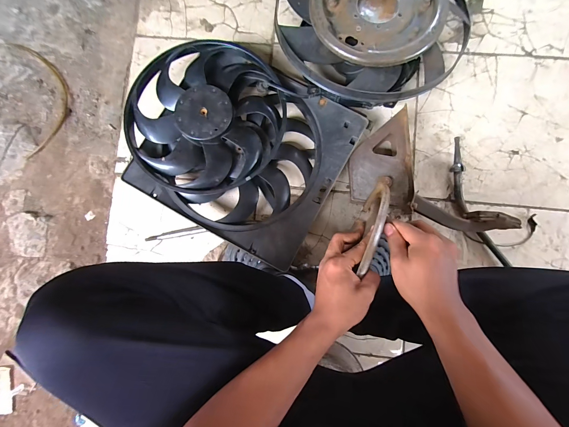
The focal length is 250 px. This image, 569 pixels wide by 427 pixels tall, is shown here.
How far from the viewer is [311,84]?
58.4cm

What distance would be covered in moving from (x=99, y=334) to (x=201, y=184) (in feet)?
1.234

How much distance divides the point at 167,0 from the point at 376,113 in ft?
2.060

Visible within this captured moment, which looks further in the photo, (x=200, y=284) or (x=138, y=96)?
(x=138, y=96)

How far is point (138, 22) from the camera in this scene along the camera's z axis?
669 mm

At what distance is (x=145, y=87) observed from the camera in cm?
59.1

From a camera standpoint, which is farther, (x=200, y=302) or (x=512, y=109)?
(x=512, y=109)

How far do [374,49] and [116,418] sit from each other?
731 millimetres

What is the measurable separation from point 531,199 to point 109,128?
1092mm

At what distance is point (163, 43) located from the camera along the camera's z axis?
2.216 ft

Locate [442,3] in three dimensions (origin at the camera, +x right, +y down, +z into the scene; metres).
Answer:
(0.336, -0.447, 0.541)

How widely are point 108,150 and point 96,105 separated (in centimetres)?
12.4

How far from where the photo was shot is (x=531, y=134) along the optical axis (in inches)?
25.17

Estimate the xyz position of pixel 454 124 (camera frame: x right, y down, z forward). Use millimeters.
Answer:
(437, -229, 654)

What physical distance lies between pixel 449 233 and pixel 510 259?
5.95 inches

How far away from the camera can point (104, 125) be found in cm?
66.7

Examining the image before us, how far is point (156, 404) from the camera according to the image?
283 mm

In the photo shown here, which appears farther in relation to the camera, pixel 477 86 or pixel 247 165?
pixel 477 86

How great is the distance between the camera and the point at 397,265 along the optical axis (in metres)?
0.335

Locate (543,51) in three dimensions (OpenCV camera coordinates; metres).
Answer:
(0.656, -0.410, 0.641)

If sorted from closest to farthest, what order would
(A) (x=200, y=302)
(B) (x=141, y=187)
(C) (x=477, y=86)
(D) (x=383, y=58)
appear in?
(A) (x=200, y=302)
(D) (x=383, y=58)
(B) (x=141, y=187)
(C) (x=477, y=86)

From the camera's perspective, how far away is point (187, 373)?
0.305 metres

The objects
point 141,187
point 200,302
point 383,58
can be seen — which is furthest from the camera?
point 141,187
